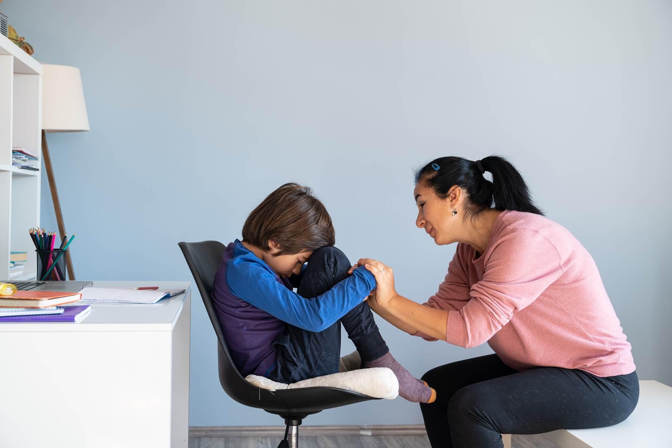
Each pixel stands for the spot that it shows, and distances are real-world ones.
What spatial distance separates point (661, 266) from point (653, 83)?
37.1 inches

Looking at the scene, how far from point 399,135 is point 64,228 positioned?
157cm

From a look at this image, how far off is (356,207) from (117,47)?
1302 millimetres

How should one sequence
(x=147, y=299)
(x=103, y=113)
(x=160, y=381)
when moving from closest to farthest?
(x=160, y=381)
(x=147, y=299)
(x=103, y=113)

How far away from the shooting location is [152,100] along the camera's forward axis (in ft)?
7.77

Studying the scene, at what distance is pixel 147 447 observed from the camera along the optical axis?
41.6 inches

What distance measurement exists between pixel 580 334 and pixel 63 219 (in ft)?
6.88

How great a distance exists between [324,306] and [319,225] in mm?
253

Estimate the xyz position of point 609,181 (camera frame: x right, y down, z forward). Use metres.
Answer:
(1.41, -0.22, 2.69)

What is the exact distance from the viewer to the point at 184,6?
2385mm

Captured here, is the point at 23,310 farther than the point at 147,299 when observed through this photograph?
No

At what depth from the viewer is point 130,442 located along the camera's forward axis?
1.06 m

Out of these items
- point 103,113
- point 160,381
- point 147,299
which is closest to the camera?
point 160,381

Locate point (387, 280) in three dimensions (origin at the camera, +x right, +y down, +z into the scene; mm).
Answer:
(145, 160, 1474)

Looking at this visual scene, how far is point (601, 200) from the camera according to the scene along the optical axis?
2682 mm

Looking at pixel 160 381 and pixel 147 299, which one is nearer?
pixel 160 381

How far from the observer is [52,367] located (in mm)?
1037

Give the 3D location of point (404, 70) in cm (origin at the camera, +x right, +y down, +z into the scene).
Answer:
(33, -75, 254)

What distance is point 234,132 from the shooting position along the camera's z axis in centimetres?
243

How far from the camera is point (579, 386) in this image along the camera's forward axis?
4.42 feet

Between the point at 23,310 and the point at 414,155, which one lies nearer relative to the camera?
the point at 23,310

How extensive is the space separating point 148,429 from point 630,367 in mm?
1231

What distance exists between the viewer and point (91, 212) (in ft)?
7.68
